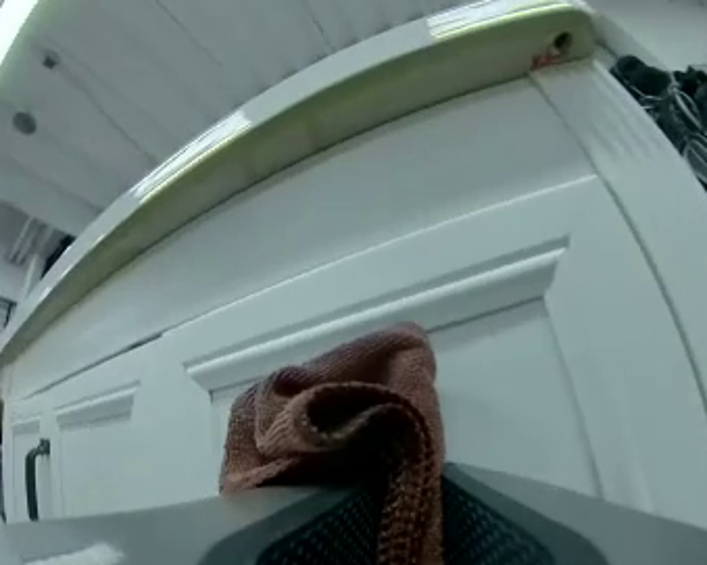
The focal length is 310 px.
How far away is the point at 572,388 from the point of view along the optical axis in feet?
0.33

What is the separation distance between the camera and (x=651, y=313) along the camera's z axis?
0.09m

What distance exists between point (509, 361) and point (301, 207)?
153 mm

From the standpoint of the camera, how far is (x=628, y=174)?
0.372 ft

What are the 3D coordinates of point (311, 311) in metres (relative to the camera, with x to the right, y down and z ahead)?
(-0.021, 0.015, 0.162)

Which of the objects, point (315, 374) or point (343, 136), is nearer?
point (315, 374)

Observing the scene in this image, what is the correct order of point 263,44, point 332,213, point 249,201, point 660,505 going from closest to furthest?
point 660,505, point 332,213, point 249,201, point 263,44

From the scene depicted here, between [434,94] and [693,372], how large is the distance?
207 mm

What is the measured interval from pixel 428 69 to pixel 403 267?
127mm

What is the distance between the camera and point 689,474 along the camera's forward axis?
63mm

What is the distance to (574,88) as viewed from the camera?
0.14 m

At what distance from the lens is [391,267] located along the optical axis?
150mm

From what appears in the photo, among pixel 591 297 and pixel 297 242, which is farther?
pixel 297 242

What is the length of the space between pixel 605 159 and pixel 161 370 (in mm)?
304

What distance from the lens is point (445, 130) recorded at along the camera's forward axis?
175mm

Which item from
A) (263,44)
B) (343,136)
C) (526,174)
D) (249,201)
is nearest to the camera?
(526,174)

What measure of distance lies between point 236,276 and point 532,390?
0.605 ft

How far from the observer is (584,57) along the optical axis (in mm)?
147

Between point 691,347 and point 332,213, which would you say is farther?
point 332,213

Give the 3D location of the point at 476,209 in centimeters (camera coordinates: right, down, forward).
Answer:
(5.9, -3.7, 14.5)

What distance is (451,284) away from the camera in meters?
0.13

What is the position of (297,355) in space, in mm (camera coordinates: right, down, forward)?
(-30, 37, 162)

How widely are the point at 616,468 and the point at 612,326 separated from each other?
0.189ft
